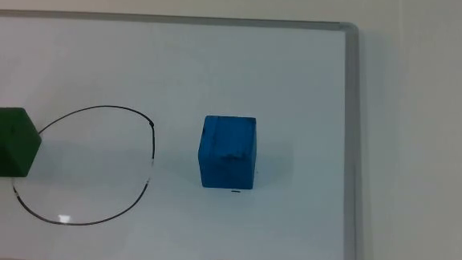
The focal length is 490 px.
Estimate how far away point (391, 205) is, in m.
0.465
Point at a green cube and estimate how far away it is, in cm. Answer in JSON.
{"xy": [16, 143], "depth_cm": 48.0}
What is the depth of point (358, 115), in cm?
53.9
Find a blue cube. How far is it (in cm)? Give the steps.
Location: (228, 152)
Edge pixels: (225, 188), (229, 117)
Apparent size = √((229 - 225)² + (188 - 117)²) = 71 px
Actual size ≈ 6.9 cm
Distance = focal length × actual size / apparent size = 490 × 6.9 / 71 = 47.6 cm
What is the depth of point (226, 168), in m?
0.452
